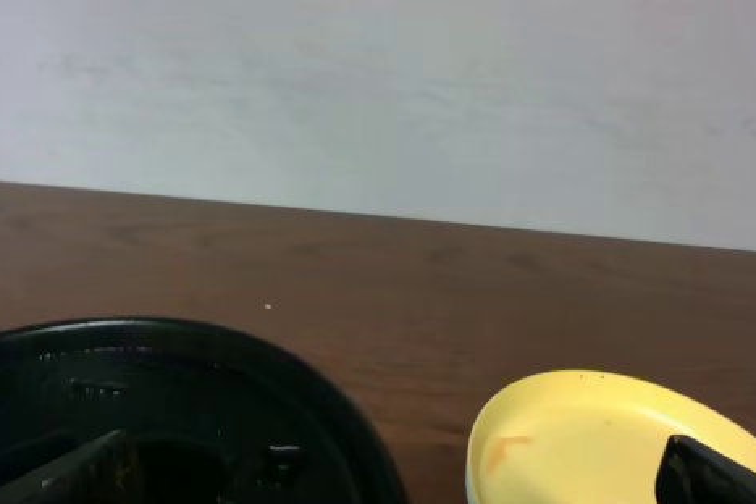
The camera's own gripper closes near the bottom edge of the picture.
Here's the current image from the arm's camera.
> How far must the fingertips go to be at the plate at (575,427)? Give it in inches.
The gap is 10.4 in.
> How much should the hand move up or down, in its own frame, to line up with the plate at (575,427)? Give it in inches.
Shift 5.7 in down.
